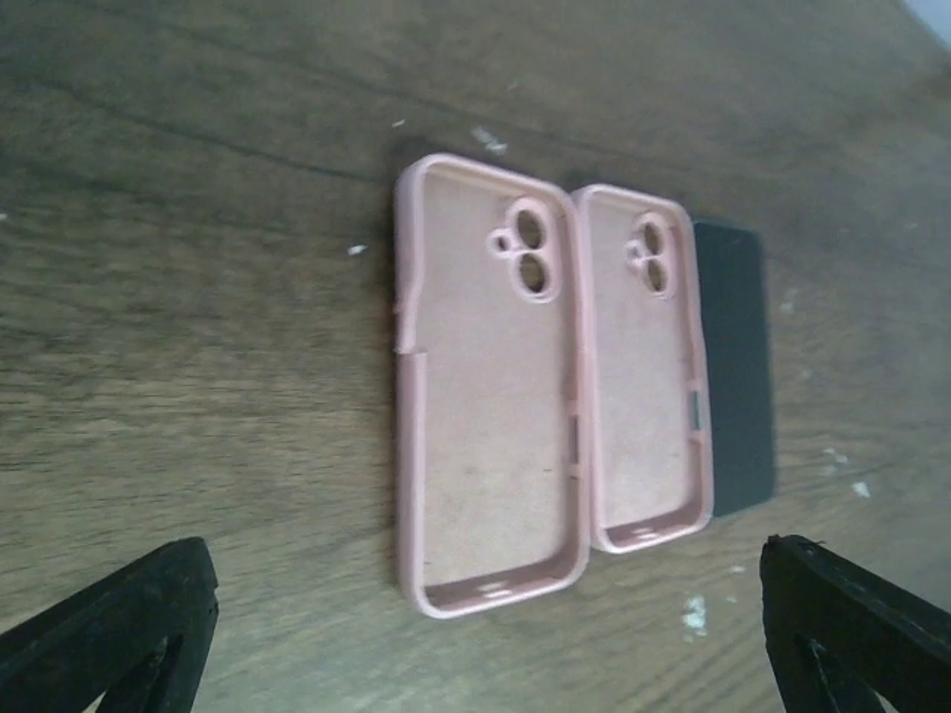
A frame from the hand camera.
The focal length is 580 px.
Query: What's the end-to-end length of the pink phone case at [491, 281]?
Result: About 154 millimetres
